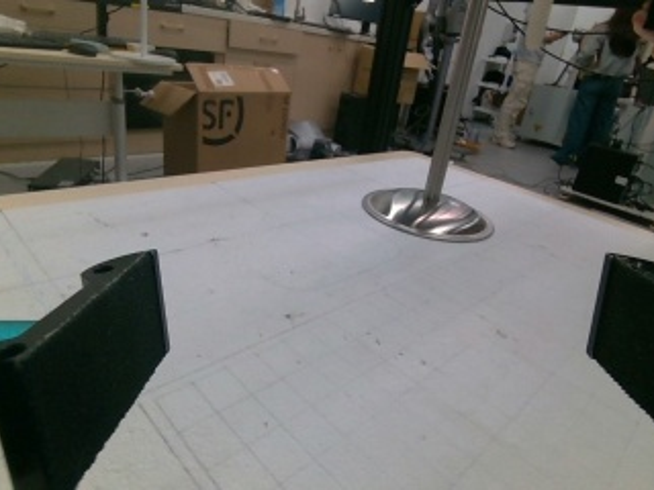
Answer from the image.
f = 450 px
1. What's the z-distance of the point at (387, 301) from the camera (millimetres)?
Estimated at 333 millimetres.
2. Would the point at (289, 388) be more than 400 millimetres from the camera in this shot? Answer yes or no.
No.
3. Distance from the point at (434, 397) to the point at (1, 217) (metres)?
Best guess: 0.360 metres.
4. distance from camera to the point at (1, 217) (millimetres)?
About 361 millimetres from the camera.
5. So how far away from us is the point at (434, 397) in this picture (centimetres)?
Roughly 24.4 centimetres from the viewpoint.
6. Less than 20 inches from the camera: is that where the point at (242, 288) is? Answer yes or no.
Yes.
